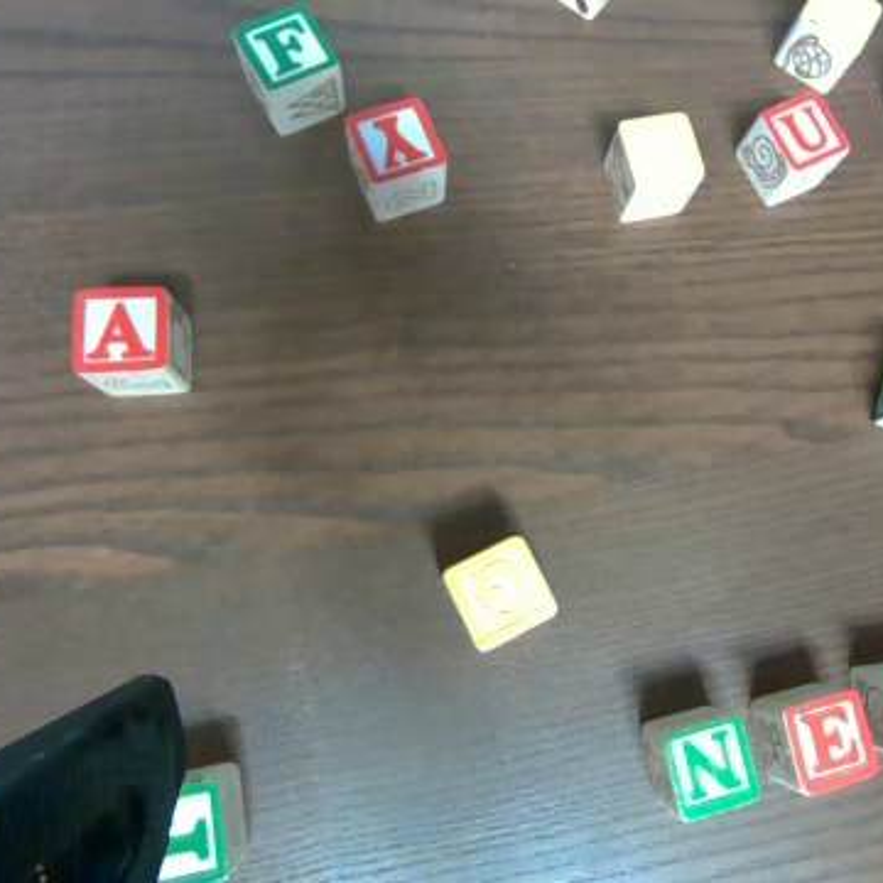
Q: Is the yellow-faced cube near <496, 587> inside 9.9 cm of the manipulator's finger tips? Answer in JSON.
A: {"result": false}
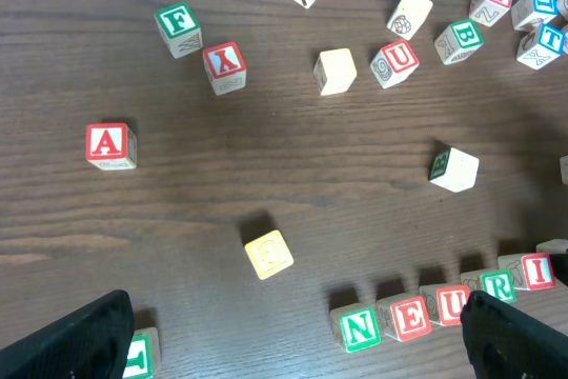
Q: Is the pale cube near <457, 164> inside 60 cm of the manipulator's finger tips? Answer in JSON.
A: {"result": true}
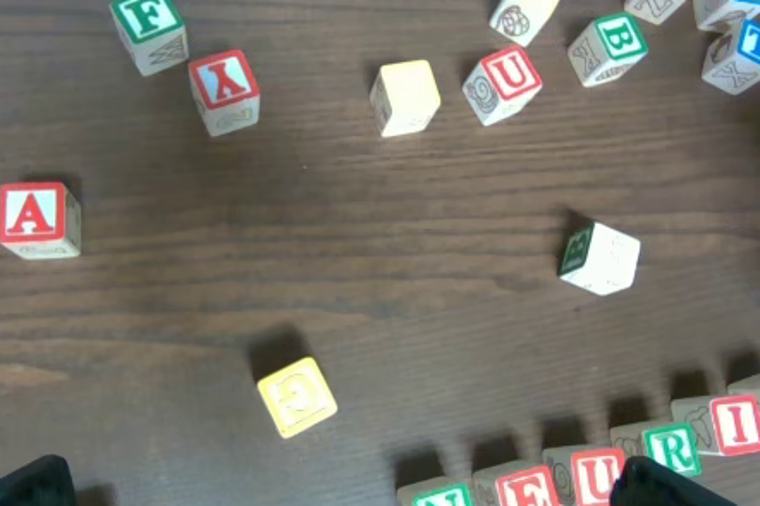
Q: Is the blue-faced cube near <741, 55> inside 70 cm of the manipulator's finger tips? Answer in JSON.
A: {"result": true}
